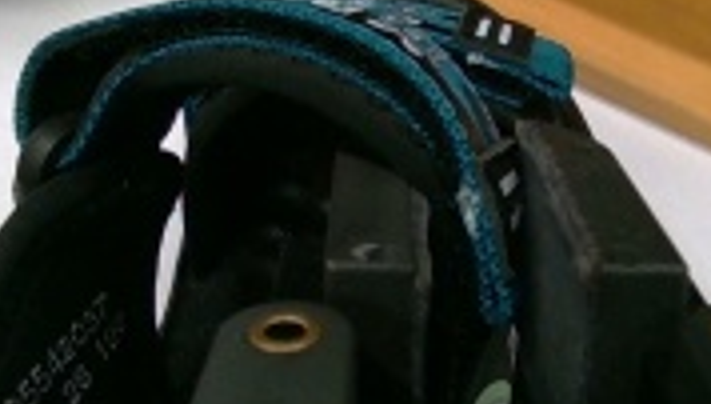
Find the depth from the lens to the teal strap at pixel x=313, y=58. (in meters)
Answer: 0.088m
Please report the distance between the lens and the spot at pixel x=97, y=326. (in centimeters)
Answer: 9.8cm
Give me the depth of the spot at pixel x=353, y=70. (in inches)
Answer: 3.4in
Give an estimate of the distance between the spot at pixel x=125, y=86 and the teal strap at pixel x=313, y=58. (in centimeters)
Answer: 2.2cm
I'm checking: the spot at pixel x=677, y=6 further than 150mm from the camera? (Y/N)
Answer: Y
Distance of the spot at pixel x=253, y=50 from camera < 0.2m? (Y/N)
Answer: Y
